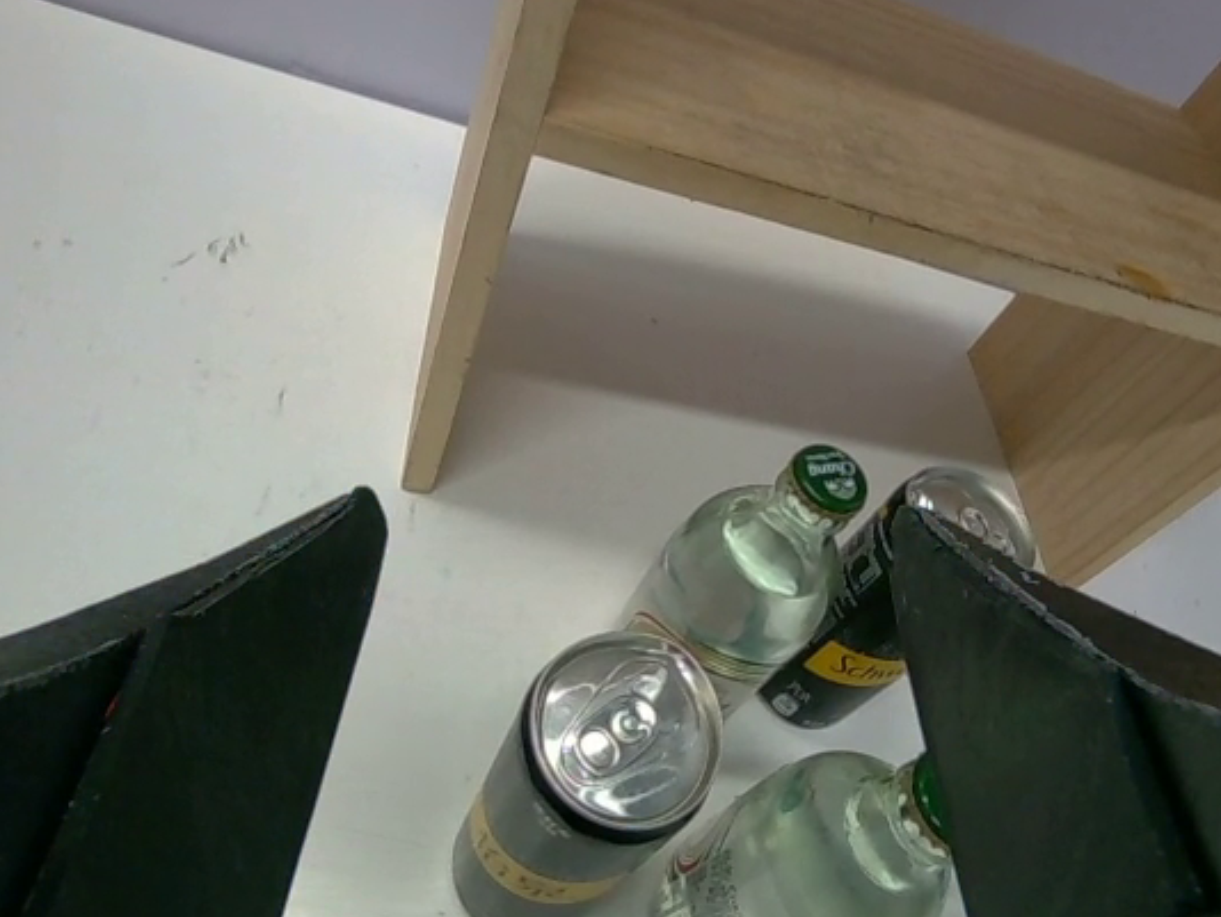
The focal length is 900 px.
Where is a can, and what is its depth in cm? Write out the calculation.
Pixel: (604, 769)
Edge pixels: (502, 748), (674, 834)
Span in pixels = sqrt((674 - 502)^2 + (834 - 748)^2) = 192 px
Actual span: about 5.3 cm
Distance = focal length * actual span / span in pixels = 900 * 5.3 / 192 = 24.8 cm
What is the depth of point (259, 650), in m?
0.106
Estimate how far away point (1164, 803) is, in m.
0.068
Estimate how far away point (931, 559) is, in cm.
12.7
